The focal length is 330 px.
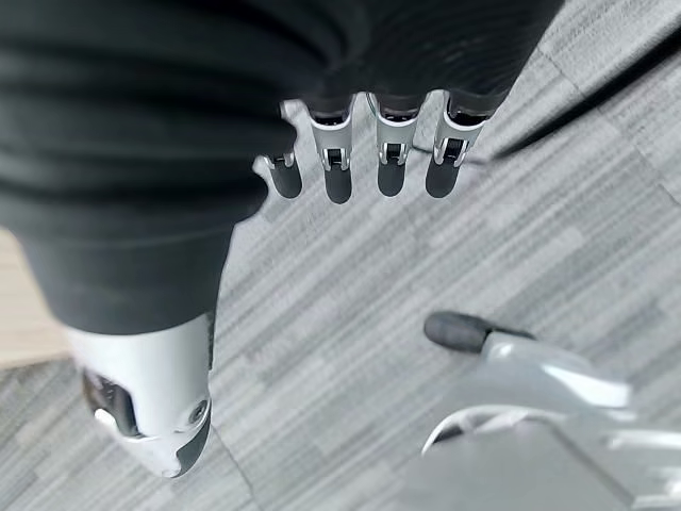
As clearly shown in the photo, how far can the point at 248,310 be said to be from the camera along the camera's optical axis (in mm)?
707

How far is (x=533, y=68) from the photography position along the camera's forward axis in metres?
0.561

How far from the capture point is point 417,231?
60.7 cm

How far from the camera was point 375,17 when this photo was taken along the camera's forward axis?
0.060 meters

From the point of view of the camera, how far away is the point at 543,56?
557 mm

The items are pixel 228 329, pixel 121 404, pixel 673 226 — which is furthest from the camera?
pixel 228 329

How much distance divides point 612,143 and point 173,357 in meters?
0.698

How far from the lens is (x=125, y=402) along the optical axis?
76mm

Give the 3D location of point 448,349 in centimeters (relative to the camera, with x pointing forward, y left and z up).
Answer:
(58.8, -21.6, -13.8)

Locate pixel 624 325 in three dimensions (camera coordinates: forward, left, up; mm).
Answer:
(516, -460, -84)

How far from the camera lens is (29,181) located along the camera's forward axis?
4.9cm

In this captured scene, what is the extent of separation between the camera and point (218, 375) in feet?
2.380

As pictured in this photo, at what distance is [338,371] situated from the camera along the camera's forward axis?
2.123ft

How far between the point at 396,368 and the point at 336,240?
26.6 cm

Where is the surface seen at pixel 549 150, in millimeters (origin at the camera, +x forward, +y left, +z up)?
(550, -367, 197)

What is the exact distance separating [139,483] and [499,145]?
104.7 cm

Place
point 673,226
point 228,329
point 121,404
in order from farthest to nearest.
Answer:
point 228,329 → point 673,226 → point 121,404

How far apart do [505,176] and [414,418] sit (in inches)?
17.79

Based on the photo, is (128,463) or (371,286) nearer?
(371,286)

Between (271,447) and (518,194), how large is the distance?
66.5 centimetres

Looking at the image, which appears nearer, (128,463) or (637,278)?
(637,278)

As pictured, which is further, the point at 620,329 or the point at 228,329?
the point at 228,329

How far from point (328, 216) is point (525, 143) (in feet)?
1.171
